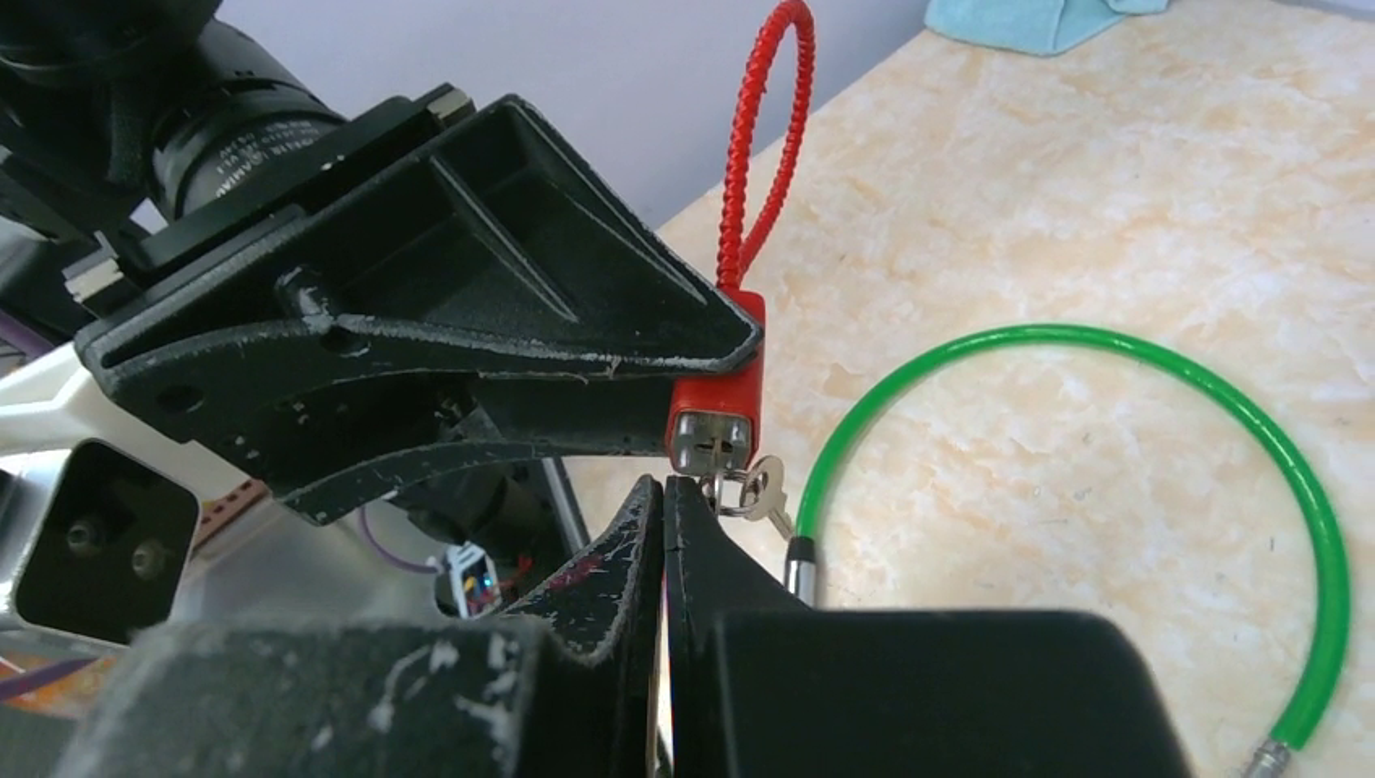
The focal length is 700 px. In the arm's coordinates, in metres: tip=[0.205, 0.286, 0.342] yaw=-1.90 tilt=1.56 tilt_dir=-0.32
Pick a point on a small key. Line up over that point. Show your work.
Small key: at (761, 493)
Spot straight below the gripper: (942, 775)
Gap right in the picture ≈ 0.014 m (measured parallel to the ground, though from here the point appears left of the landing spot)
Gap up in the picture ≈ 0.007 m
Picture right, in the arm's axes = (cos(yaw), sin(yaw)) = (cos(-1.90), sin(-1.90)) = (-0.323, -0.946)
Picture up, in the arm's axes = (-sin(yaw), cos(yaw)) = (0.946, -0.323)
Move = gap right × picture right + gap up × picture up = 0.014 × (-0.323, -0.946) + 0.007 × (0.946, -0.323) = (0.002, -0.016) m
Target = tip + move = (0.205, 0.286) + (0.002, -0.016) = (0.207, 0.270) m
Distance to move = √(0.002² + (-0.016)²) = 0.016 m
Lined up already (within 0.02 m)? 0.016 < 0.02, so yes
